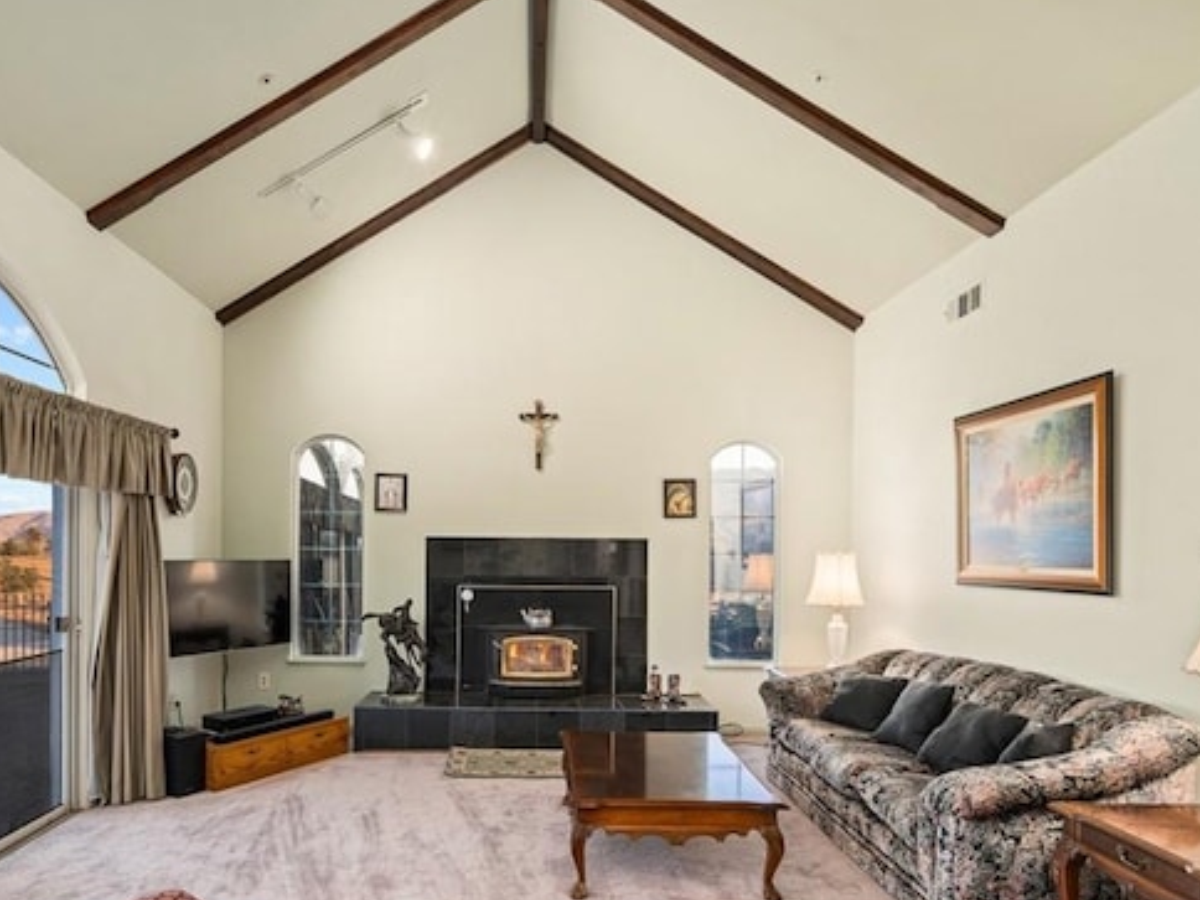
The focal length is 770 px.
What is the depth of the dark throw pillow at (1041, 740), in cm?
320.9
